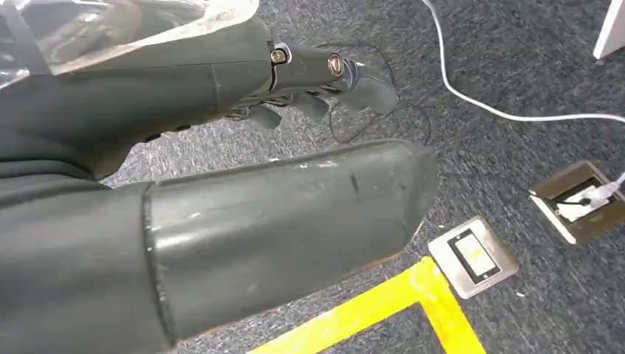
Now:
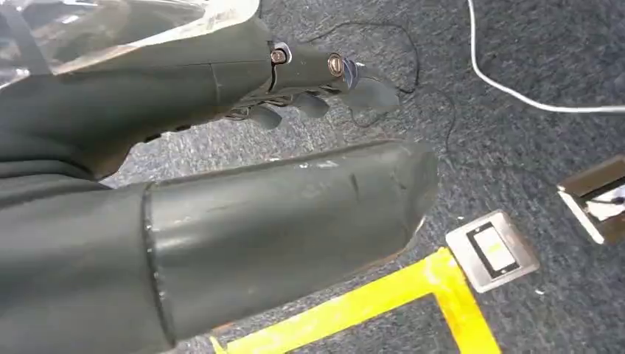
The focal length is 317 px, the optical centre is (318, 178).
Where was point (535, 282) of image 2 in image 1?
[516, 285]
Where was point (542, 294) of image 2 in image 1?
[523, 296]
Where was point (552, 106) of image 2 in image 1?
[519, 116]
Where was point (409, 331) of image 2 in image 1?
[398, 342]
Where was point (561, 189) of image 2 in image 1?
[533, 193]
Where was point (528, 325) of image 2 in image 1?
[513, 328]
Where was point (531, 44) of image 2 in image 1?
[495, 60]
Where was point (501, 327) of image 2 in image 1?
[487, 332]
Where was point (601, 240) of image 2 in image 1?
[573, 241]
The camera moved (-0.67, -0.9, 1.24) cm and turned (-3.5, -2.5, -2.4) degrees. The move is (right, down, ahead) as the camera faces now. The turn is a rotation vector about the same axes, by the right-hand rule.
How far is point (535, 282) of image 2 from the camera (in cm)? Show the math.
Match in image 1: (516, 285)
Lens distortion: small
Corrected for the turn = (516, 285) rotated by (3.5, 2.5, 2.4) degrees = (527, 275)
Disparity in x = 527 − 535 = -8 px, too small to triangulate
Depth by eye ≈ 54.1 cm
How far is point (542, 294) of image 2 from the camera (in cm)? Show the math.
Match in image 1: (523, 296)
Lens distortion: small
Corrected for the turn = (523, 296) rotated by (3.5, 2.5, 2.4) degrees = (534, 286)
Disparity in x = 534 − 542 = -8 px, too small to triangulate
Depth by eye ≈ 53.3 cm
